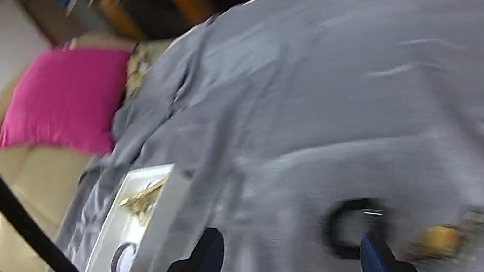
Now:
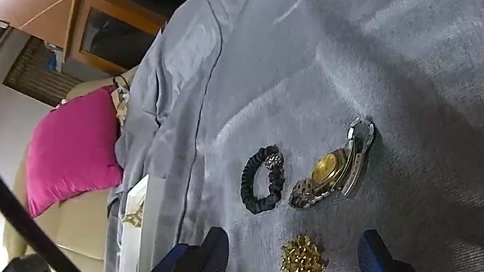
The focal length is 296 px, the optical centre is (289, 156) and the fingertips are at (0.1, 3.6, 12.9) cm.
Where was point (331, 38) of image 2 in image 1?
[450, 123]
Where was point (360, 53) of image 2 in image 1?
[480, 149]
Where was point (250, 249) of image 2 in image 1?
out of view
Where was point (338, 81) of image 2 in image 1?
[454, 165]
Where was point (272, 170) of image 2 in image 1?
[373, 223]
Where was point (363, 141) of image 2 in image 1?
[479, 225]
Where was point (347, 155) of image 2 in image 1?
[461, 234]
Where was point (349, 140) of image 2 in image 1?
[465, 221]
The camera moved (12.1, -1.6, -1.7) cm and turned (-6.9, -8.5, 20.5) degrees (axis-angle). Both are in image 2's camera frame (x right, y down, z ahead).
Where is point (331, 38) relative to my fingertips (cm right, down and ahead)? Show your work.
Match in image 1: (450, 123)
Lens distortion: too large to triangulate
Estimated depth ≈ 22.6 cm
Right of the camera ≈ 3.4 cm
Down from the camera ≈ -9.6 cm
Offset = (right, down, depth) − fingertips = (3.4, -9.6, 22.6) − (0.1, 3.6, 12.9) = (3.3, -13.2, 9.7) cm
Between the fingers? no
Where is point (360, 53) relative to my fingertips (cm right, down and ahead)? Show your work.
Match in image 1: (480, 149)
Lens distortion: too large to triangulate
Estimated depth ≈ 19.6 cm
Right of the camera ≈ 5.0 cm
Down from the camera ≈ -7.3 cm
Offset = (right, down, depth) − fingertips = (5.0, -7.3, 19.6) − (0.1, 3.6, 12.9) = (4.9, -10.9, 6.7) cm
Between the fingers? no
